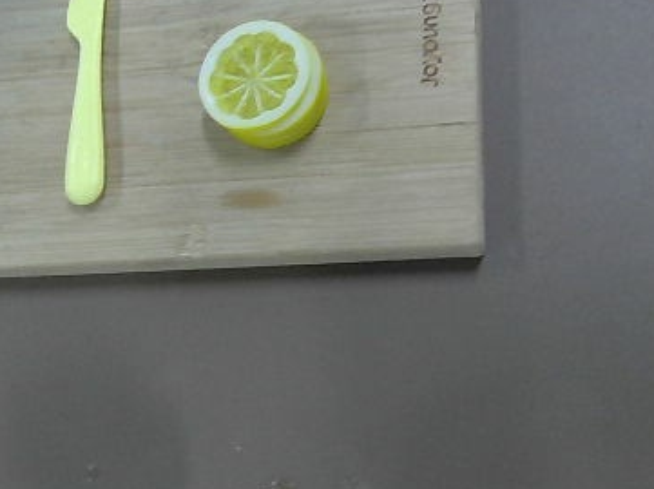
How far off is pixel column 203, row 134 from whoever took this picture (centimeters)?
About 44.5 centimeters.

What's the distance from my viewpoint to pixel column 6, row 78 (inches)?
About 19.3 inches.

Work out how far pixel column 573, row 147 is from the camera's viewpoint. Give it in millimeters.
About 403 millimeters.

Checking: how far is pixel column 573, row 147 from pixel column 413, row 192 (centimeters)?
About 8.2 centimeters.

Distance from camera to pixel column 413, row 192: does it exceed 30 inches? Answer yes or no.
No.

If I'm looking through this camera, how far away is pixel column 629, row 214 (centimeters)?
About 38.6 centimeters.

